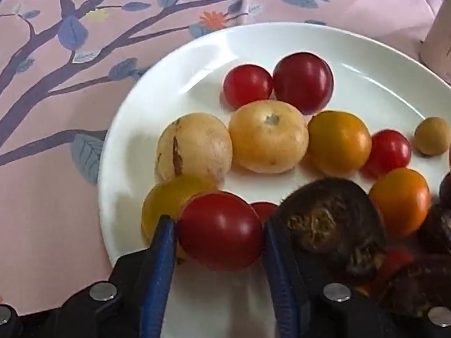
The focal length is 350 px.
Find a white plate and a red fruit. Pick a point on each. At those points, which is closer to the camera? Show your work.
White plate: pixel (218, 329), depth ~ 13.5 cm
Red fruit: pixel (303, 79), depth ~ 20.6 cm
Comparison: 13.5 < 20.6
Closer to the camera: white plate
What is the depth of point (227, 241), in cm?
11.7
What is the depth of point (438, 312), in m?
0.065
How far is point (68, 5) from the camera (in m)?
0.309
